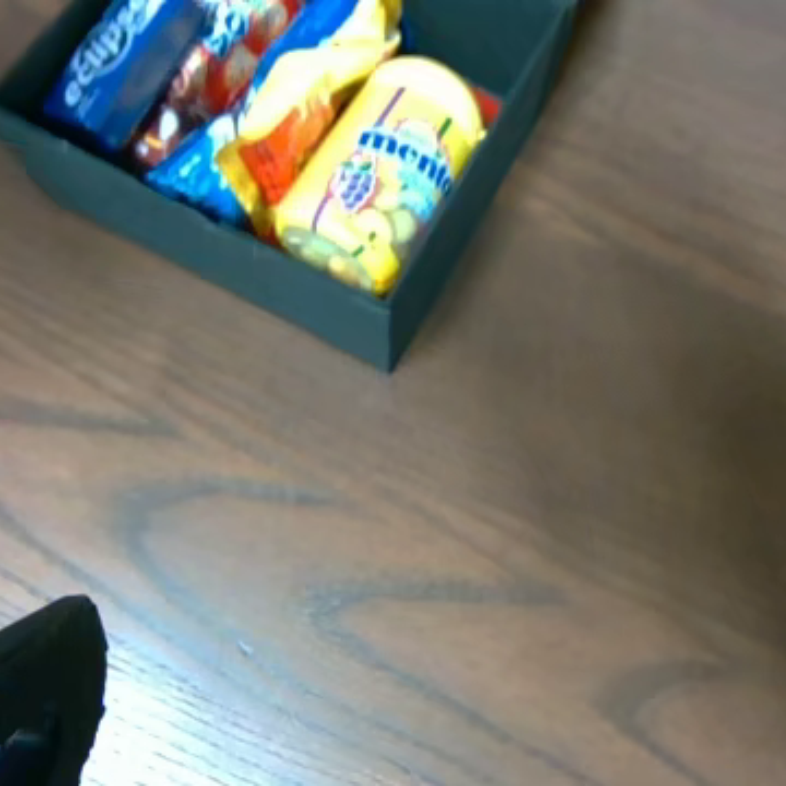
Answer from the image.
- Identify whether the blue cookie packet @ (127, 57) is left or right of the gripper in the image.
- Left for the blue cookie packet @ (127, 57).
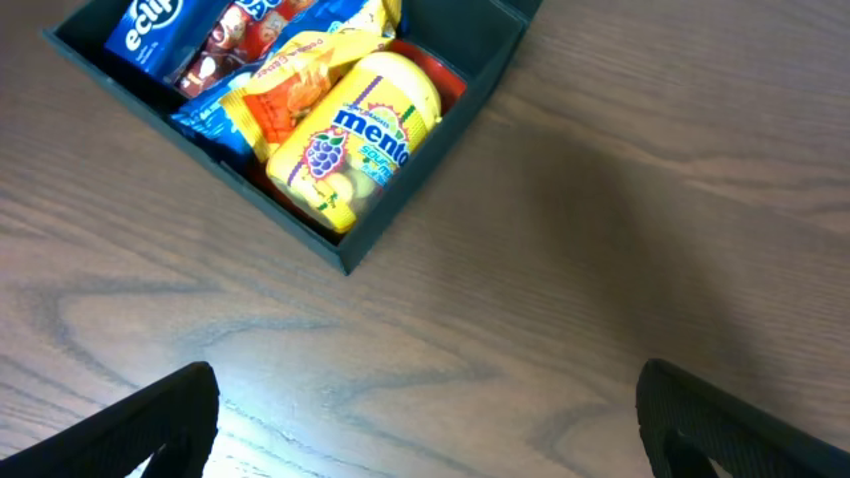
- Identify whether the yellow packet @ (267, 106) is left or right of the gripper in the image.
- Left for the yellow packet @ (267, 106).
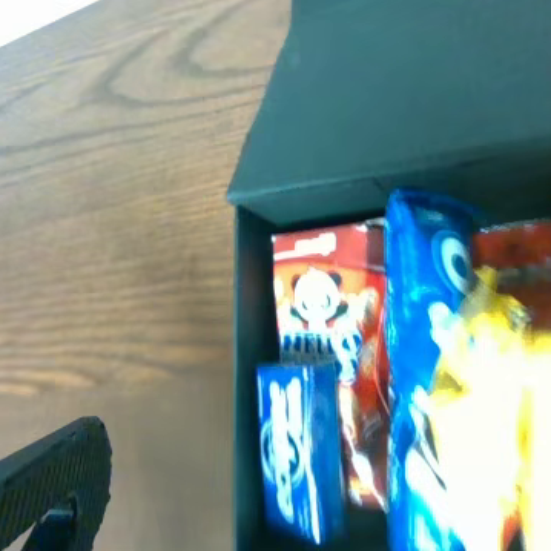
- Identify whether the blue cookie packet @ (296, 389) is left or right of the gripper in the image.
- Left for the blue cookie packet @ (296, 389).
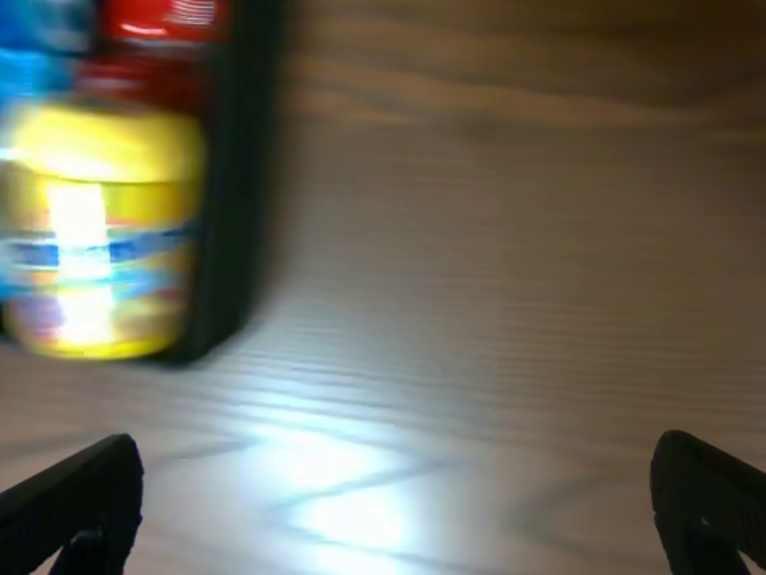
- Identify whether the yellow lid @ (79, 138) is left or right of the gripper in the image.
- Left for the yellow lid @ (79, 138).
